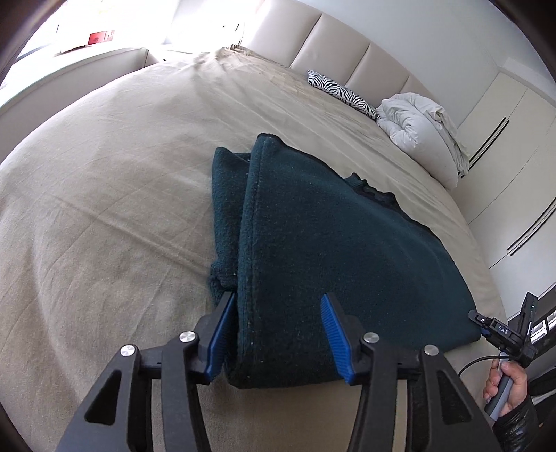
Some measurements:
In this image, the depth of point (336, 107) is roughly 92.7 cm.
The distance from the camera to point (424, 241) comes out to 29.9 cm.
Point (108, 232) has a depth from the camera of 11.2 cm.
Measured in 3D, the distance from point (336, 107) to point (213, 292) is 113.3 cm.
From the camera's viewpoint, the farther of point (213, 292) and point (210, 402) is point (213, 292).
The estimated depth of point (317, 327) from the camera is 13.1 cm.
The segment joining point (108, 232) and point (424, 241) has a length of 40.9 cm.
